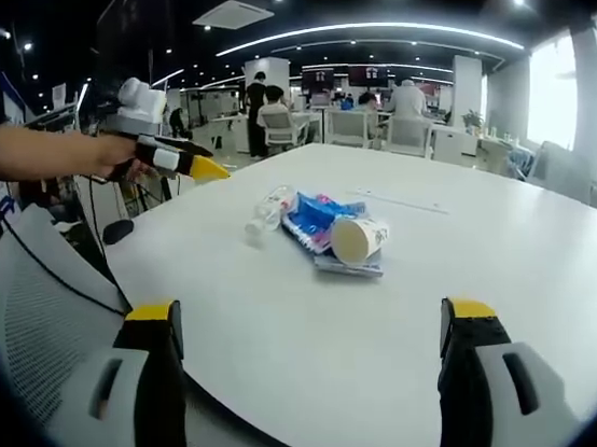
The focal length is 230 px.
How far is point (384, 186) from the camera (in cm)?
67.6
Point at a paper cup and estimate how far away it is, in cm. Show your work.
Pixel: (356, 237)
Edge pixels: (359, 219), (359, 263)
Apparent size = 263 - 219 = 44 px
True size ~ 6.4 cm
Distance from the camera = focal length * true size / apparent size = 230 * 6.4 / 44 = 33.5 cm
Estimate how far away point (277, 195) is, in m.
0.500
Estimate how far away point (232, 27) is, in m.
2.815
